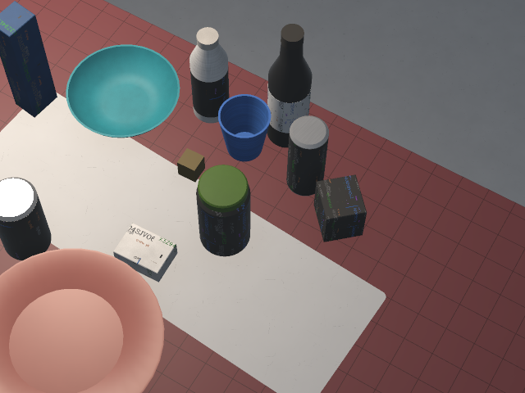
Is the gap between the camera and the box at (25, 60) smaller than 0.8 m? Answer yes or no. no
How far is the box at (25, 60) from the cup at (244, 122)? about 0.32 m
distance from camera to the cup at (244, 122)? about 1.56 m
